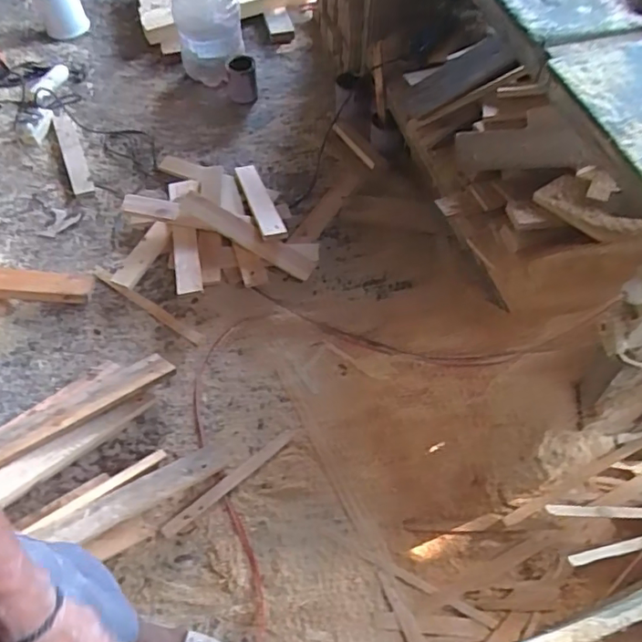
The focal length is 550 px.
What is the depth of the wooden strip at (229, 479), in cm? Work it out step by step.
Edge pixels: (163, 535), (294, 432)
Actual size: about 39.2 cm
Size in the image = sqrt((294 - 163)^2 + (535 - 432)^2) = 167 px
Depth = focal length * actual size / size in the image = 550 * 39.2 / 167 = 129.1 cm
